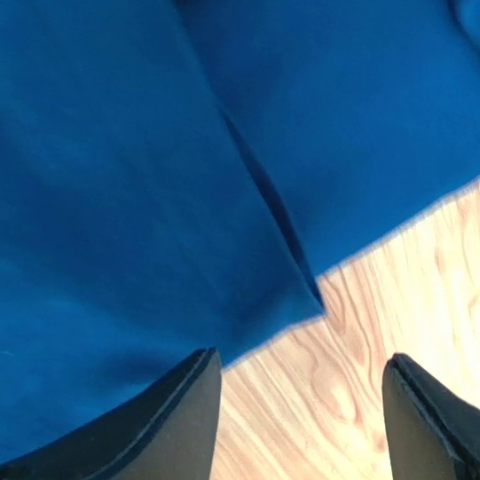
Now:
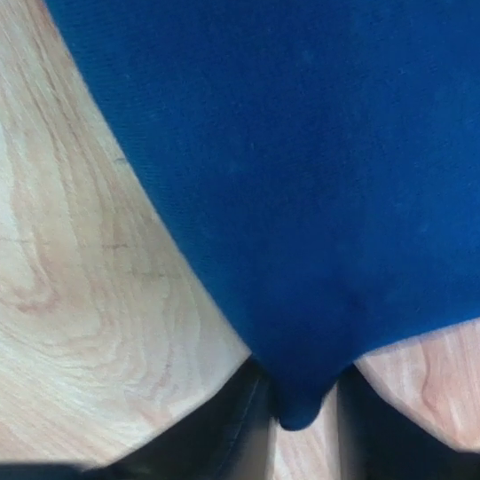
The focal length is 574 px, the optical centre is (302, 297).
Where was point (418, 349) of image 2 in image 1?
out of view
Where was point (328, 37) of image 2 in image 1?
out of view
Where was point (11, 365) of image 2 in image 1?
out of view
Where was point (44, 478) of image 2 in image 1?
on the gripper
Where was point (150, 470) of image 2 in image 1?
on the gripper
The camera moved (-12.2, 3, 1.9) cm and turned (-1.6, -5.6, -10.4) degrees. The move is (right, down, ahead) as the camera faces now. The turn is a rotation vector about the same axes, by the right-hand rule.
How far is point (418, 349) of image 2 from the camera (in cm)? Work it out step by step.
Same point in image 1: out of view, so can't triangulate
Depth by eye ~ 18.5 cm
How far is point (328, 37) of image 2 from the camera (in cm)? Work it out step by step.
Same point in image 1: out of view, so can't triangulate
Depth by eye ~ 11.7 cm
